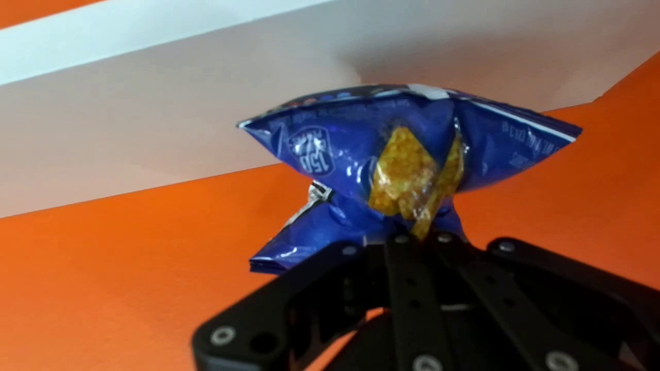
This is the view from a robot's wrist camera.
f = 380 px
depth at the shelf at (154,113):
195 millimetres
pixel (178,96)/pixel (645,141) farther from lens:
Pixel (645,141)
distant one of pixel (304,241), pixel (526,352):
Pixel (304,241)
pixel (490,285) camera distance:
95 millimetres
